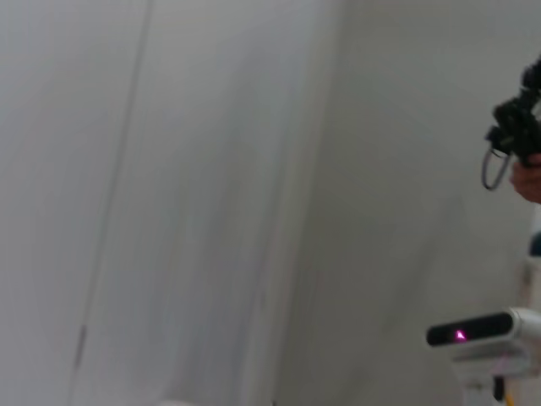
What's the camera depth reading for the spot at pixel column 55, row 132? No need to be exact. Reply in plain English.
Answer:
Roughly 46 cm.
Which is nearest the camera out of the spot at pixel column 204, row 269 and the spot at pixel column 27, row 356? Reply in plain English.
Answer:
The spot at pixel column 27, row 356 is closest.
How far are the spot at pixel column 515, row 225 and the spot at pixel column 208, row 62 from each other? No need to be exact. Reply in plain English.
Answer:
About 109 cm, straight-line.
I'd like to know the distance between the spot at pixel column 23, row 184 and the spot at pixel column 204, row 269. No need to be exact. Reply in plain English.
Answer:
Roughly 44 cm.
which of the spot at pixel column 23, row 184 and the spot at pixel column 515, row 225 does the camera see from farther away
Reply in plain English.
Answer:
The spot at pixel column 515, row 225 is further away.
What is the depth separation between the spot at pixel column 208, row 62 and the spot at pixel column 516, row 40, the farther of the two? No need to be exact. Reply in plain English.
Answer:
Roughly 76 cm.
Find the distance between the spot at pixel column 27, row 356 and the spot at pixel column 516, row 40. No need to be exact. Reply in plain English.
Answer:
Close to 152 cm.
